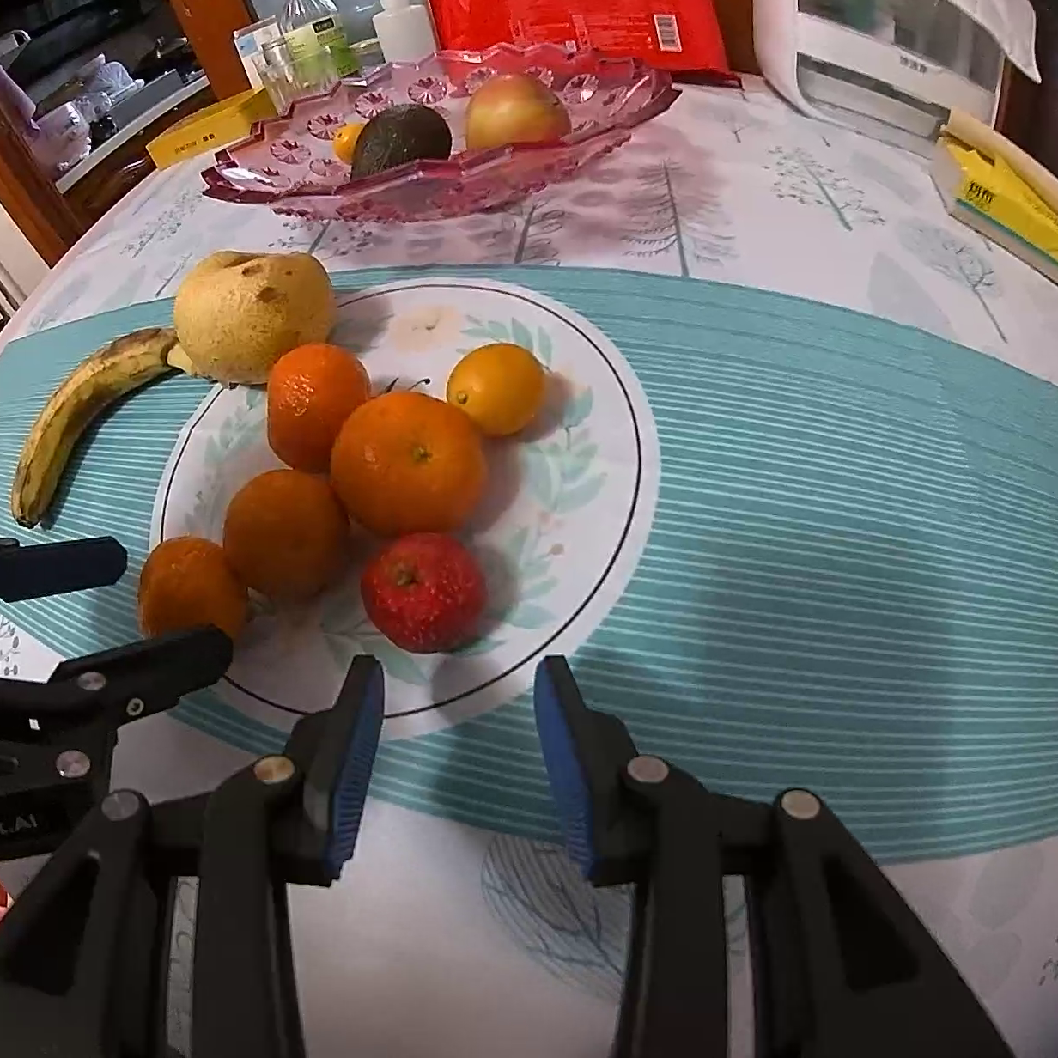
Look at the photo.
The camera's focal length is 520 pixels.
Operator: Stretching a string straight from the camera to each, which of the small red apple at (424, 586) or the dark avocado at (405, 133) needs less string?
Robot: The small red apple.
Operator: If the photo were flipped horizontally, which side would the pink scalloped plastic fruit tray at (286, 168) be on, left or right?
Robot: Right.
